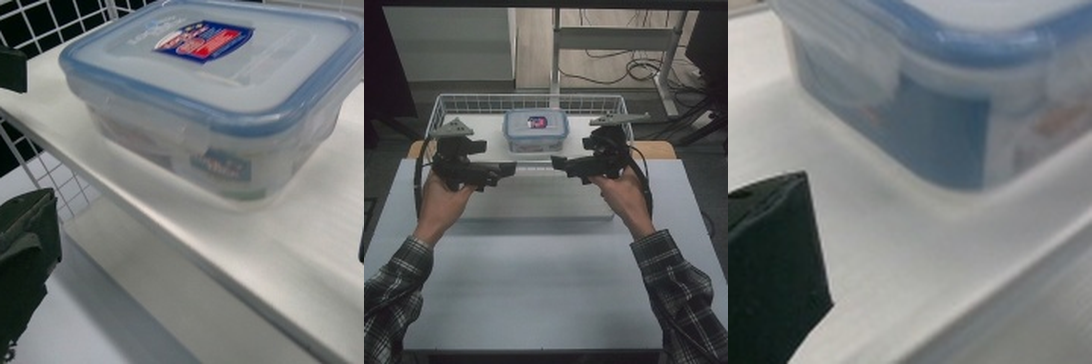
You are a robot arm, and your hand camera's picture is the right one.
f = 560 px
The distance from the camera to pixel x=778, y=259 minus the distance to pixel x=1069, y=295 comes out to -10 inches.
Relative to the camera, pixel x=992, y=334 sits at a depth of 13 inches.
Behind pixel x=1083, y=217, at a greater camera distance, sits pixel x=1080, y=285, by 7 inches.
